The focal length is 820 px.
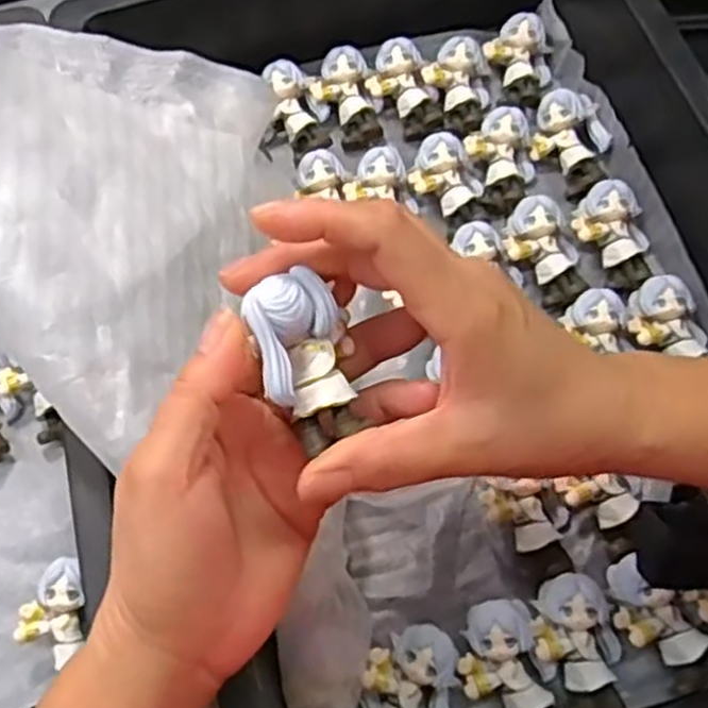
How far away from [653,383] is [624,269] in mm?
185

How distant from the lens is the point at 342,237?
0.258 meters

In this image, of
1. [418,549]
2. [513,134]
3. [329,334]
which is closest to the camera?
[329,334]

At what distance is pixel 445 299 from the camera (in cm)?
26.2

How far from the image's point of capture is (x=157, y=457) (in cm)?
24.0

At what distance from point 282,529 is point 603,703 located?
183 millimetres

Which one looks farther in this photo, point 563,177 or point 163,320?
point 563,177

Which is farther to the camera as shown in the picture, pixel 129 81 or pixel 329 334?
pixel 129 81

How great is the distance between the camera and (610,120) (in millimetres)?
487

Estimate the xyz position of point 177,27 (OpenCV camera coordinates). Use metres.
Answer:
(-0.113, -0.208, 0.518)

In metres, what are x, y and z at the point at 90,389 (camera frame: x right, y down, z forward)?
(-0.099, 0.013, 0.302)

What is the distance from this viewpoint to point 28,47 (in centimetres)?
40.8

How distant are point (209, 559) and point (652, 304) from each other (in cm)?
29.4

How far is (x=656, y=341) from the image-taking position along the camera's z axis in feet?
1.439

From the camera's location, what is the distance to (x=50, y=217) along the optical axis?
317 mm

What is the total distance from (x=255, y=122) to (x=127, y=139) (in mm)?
86

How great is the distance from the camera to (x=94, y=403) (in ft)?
0.990

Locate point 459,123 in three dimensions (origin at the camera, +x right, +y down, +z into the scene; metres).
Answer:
(0.063, -0.139, 0.501)

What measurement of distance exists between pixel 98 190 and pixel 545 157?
279 mm

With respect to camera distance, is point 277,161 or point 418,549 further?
point 277,161

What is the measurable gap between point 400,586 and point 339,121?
10.92 inches

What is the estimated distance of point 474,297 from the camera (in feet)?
0.870

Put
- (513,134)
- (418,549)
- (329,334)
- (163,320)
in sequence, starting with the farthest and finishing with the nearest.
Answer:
1. (513,134)
2. (418,549)
3. (163,320)
4. (329,334)
